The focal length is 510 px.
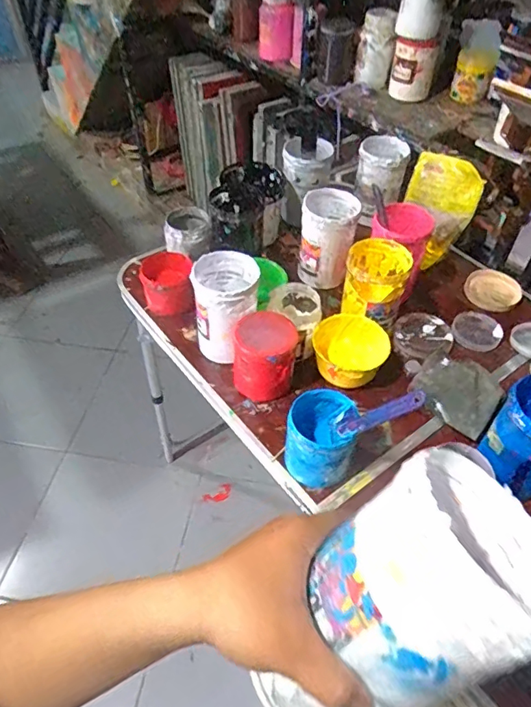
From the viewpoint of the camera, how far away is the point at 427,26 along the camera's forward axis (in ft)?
3.989

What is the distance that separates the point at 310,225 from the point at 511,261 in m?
0.737

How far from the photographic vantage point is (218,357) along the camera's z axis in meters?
0.790

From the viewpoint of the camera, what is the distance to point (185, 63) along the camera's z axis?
1.708m

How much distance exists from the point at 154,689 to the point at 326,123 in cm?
149.3

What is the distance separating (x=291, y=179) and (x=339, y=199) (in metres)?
0.132

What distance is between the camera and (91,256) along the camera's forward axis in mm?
2131

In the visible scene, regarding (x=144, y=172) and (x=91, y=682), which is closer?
(x=91, y=682)

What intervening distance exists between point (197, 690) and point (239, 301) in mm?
947

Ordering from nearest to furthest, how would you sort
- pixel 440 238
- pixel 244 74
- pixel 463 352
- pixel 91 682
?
pixel 91 682
pixel 463 352
pixel 440 238
pixel 244 74

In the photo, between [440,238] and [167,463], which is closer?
[440,238]

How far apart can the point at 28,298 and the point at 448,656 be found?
2039 mm

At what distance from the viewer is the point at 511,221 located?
1.064 metres

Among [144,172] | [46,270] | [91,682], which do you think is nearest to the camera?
[91,682]

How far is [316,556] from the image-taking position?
27.3 centimetres

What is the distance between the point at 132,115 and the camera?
7.316ft

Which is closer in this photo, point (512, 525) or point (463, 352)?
point (512, 525)

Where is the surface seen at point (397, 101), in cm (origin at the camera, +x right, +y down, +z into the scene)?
(33.9, -64.8, 130.8)

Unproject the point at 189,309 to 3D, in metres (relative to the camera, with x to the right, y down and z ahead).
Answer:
(-0.125, -0.072, 0.840)

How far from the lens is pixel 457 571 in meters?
0.209

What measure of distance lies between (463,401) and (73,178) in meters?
2.435

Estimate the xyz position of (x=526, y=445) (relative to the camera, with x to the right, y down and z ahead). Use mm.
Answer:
(305, 107, 595)

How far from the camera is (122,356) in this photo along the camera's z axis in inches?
73.66
